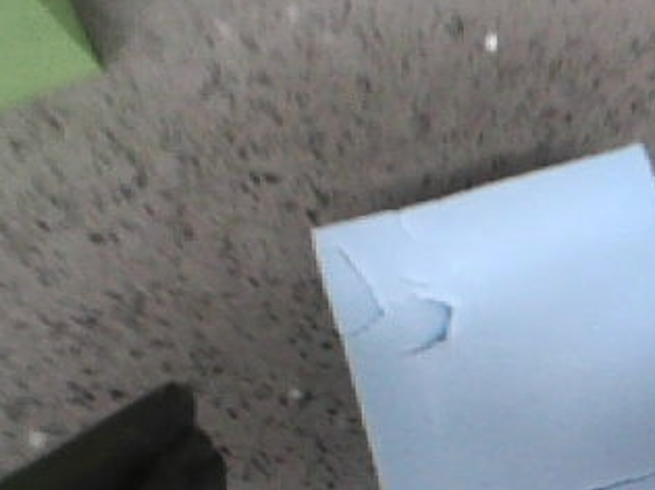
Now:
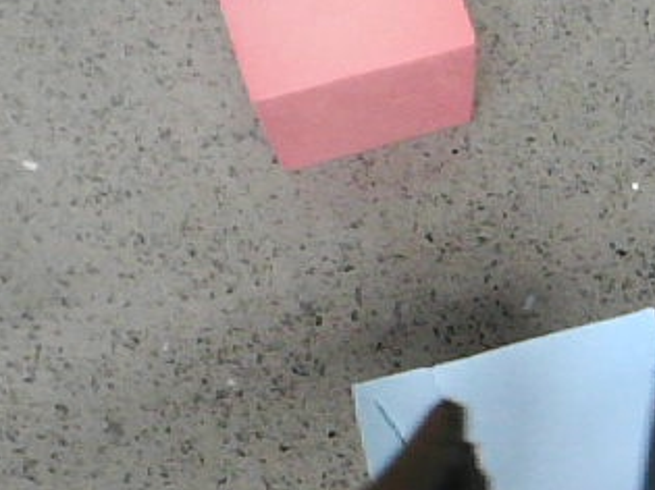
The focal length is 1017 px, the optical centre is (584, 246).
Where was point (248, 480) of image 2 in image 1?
hidden
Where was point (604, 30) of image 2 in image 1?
out of view
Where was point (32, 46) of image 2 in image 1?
out of view
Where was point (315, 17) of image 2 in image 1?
out of view
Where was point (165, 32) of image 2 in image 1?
out of view
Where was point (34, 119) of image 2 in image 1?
out of view
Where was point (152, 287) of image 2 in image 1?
out of view
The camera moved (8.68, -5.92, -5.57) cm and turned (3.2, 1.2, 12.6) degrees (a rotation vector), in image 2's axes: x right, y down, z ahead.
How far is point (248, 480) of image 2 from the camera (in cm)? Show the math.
Match in image 1: hidden, so can't triangulate
Estimated depth ≈ 29.4 cm
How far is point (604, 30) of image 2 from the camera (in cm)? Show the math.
Match in image 1: out of view, so can't triangulate
Estimated depth ≈ 34.5 cm
